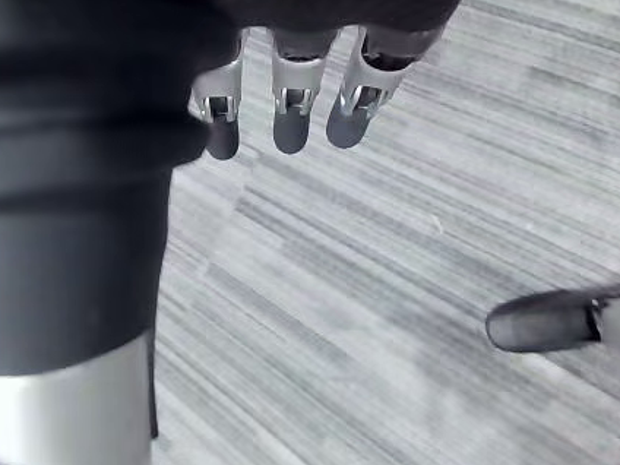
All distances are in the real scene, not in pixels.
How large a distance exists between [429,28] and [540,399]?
1.886ft

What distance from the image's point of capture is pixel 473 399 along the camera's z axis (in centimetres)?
59.4

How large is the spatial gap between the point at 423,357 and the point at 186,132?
0.605 metres

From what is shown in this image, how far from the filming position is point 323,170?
65.7 cm

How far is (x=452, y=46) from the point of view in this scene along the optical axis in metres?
0.600

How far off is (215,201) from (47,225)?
0.685 m

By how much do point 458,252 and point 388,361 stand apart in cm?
17.3

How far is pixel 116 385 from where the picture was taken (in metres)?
0.058

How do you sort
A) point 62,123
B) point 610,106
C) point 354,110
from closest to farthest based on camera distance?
point 62,123 < point 354,110 < point 610,106

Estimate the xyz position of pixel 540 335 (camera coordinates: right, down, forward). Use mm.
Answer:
(261, 119, 557)

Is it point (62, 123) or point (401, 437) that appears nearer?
point (62, 123)

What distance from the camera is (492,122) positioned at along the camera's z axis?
1.926ft

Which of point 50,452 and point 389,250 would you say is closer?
point 50,452

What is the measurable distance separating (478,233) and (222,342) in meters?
0.410

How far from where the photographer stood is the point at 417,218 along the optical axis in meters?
0.615

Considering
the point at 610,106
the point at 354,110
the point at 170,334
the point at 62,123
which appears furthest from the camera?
the point at 170,334

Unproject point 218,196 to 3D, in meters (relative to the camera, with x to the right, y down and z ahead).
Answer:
(-0.150, -0.059, 0.718)

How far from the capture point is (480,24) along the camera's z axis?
591mm

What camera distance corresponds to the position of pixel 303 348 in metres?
0.666

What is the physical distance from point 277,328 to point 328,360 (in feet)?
0.294

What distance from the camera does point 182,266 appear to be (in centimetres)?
74.1

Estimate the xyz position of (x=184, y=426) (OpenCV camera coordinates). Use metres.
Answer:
(-0.215, 0.335, 0.737)

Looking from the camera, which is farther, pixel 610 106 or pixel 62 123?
pixel 610 106
